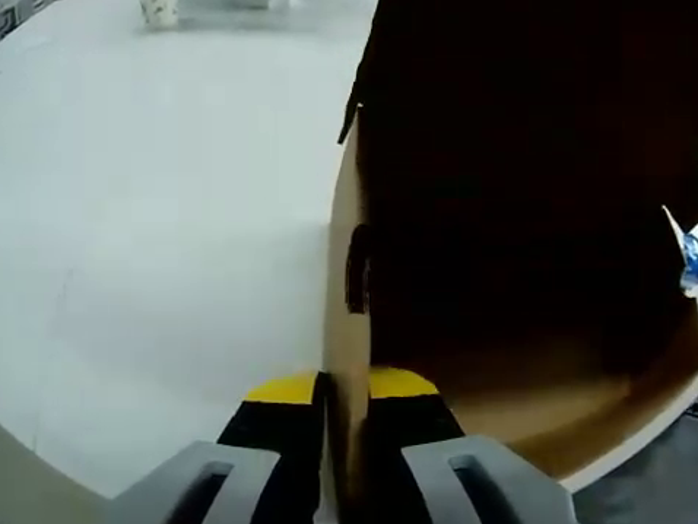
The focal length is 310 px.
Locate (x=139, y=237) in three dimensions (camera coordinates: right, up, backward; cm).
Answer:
(-13.7, 1.4, -17.0)

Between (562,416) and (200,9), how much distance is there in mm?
697

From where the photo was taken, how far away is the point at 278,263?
0.596 feet

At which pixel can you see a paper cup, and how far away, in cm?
[159,2], 26.1 cm

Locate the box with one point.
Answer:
[538,114]

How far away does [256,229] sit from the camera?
0.189 meters

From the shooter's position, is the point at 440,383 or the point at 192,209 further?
the point at 192,209

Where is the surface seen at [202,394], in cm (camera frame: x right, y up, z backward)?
(-7.6, -7.2, -14.0)

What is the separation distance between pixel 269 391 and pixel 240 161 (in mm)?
175

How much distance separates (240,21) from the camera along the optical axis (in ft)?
1.096

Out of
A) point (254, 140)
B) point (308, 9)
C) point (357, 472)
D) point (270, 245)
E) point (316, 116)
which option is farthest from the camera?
point (308, 9)

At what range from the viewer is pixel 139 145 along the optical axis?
0.202m

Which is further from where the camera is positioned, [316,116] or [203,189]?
[316,116]

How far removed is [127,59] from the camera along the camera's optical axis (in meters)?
0.260

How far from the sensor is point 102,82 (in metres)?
0.234

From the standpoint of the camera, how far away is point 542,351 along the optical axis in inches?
6.93

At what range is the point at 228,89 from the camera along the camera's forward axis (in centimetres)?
24.9

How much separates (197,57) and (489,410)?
0.433 meters

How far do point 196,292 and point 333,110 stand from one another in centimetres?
19.6
